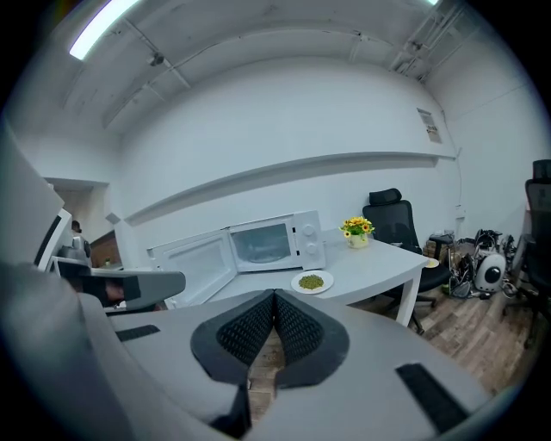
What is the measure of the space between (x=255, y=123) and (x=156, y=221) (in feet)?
6.01

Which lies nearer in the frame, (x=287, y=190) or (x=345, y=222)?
(x=345, y=222)

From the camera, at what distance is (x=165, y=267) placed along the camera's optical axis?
0.31m

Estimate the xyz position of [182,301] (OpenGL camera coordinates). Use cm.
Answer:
(-30.3, -25.0, -33.0)

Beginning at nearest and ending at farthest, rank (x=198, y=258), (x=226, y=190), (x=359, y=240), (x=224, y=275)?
(x=198, y=258), (x=224, y=275), (x=359, y=240), (x=226, y=190)

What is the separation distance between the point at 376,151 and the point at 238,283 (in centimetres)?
170.3

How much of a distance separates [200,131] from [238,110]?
0.50 m

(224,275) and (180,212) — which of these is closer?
(224,275)

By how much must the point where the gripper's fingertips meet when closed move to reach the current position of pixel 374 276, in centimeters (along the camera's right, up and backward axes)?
(34.6, -13.1, -26.2)

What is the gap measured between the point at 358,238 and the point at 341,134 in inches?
43.61

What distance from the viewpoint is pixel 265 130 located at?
45.06 inches

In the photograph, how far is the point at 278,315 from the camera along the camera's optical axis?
0.10 meters

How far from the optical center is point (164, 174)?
1.27 m

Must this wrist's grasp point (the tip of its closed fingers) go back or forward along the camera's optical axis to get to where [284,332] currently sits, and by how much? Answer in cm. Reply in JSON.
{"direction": "back", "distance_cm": 2.0}

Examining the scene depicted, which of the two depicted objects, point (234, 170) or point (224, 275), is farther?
point (234, 170)

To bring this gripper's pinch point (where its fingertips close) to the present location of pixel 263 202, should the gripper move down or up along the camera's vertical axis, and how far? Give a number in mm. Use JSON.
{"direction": "up", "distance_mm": 271}

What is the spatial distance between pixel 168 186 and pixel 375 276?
1983 mm

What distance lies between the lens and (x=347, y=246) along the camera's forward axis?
27.93 inches

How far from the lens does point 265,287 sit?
47.7 centimetres

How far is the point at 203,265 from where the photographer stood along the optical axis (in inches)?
18.19

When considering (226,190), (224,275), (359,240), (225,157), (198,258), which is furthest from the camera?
(226,190)

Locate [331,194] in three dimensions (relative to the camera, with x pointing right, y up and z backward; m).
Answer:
(0.588, 0.309, -1.289)

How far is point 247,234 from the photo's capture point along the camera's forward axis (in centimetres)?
66.8

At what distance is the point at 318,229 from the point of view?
493 mm

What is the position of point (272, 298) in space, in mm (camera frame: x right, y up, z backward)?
(-3, -63, -101)

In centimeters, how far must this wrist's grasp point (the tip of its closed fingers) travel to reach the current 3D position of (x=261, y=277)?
50.1

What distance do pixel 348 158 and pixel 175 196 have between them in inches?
80.15
